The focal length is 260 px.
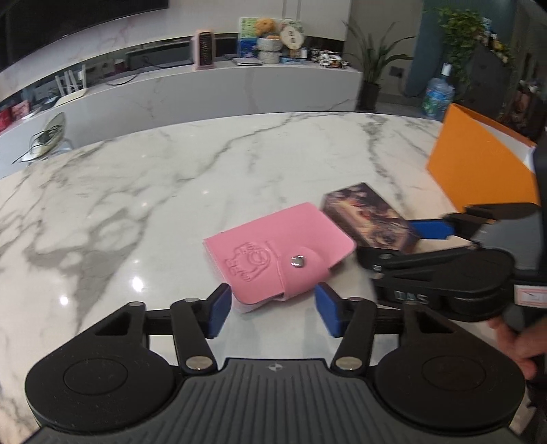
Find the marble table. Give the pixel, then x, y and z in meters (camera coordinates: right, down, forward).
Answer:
(170, 177), at (-0.122, -0.061, 0.277)

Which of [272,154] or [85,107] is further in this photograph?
[85,107]

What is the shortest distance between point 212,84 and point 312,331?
135.1cm

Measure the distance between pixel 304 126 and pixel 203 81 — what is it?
1.046m

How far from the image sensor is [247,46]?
1.251 metres

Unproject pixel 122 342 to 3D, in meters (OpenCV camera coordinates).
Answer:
(-0.046, 0.034, 0.061)

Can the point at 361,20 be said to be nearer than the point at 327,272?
No

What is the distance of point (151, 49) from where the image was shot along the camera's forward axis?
1.080 meters

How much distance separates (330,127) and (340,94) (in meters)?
1.320

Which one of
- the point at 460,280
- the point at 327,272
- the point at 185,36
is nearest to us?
the point at 460,280

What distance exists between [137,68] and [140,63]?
3.2 cm

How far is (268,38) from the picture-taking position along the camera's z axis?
116.0 centimetres

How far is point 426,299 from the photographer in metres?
0.117

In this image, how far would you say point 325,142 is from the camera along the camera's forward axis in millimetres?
361

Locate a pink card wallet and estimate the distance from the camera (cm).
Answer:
(274, 253), 18.5 cm

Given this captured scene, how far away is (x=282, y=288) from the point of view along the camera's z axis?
0.171 m

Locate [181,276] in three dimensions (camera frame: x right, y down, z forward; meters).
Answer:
(-0.075, 0.037, 0.191)

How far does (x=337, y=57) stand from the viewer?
1.357 meters

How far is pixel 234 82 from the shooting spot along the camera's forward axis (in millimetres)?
1202
